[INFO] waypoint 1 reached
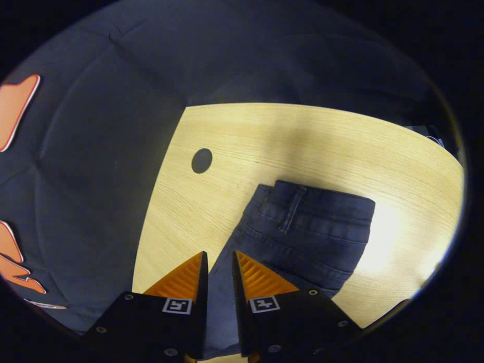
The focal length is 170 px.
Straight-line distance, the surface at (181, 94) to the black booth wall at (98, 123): twenty-two centimetres.
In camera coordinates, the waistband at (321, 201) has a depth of twenty centimetres.
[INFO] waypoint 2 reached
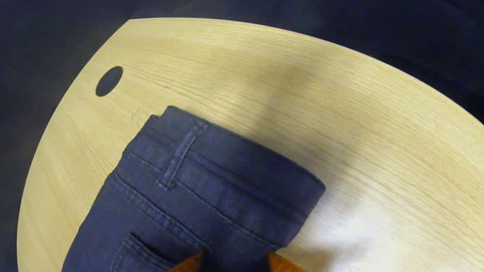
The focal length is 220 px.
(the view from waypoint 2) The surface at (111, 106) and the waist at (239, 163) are nineteen centimetres apart.
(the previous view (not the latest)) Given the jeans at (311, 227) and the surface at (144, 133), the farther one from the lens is the surface at (144, 133).
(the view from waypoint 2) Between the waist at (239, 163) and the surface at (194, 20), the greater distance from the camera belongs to the surface at (194, 20).
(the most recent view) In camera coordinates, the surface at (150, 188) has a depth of sixteen centimetres.
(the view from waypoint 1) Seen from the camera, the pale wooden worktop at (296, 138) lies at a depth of twenty-four centimetres.
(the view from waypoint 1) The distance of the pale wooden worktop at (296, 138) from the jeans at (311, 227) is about fourteen centimetres.
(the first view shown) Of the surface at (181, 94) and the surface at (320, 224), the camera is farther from the surface at (181, 94).
